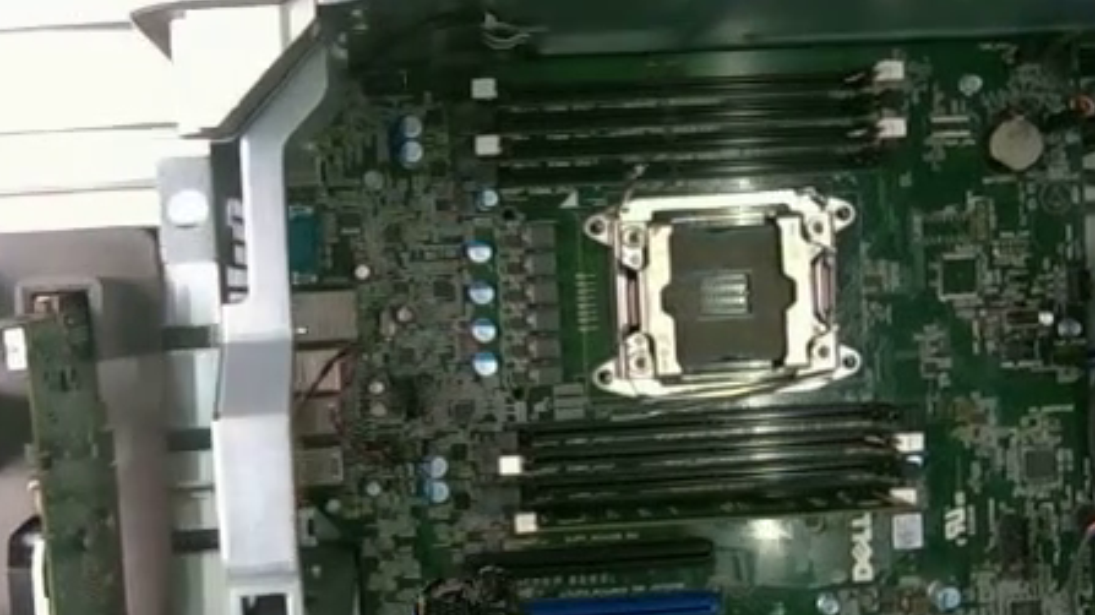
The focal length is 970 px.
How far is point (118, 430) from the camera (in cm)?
37.1
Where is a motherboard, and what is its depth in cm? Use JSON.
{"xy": [696, 346], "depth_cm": 36.0}
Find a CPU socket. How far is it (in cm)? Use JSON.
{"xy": [728, 285], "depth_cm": 36.0}
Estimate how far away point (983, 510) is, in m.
0.369
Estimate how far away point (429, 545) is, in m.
0.363
